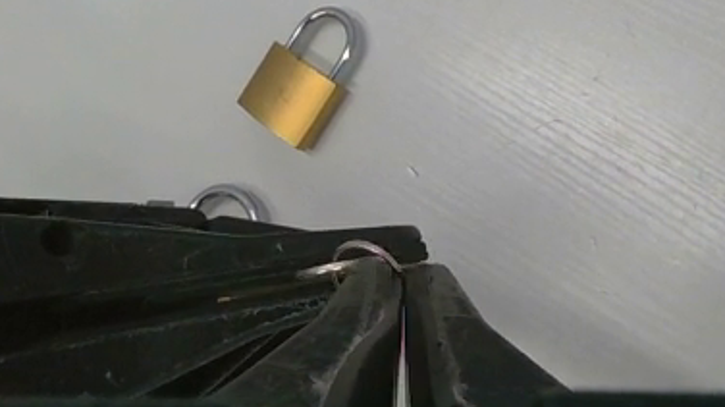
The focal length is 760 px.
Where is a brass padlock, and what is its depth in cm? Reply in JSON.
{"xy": [290, 95], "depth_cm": 39.0}
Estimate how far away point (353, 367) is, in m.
0.089
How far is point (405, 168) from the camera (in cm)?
37.6
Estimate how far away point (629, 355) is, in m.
0.326
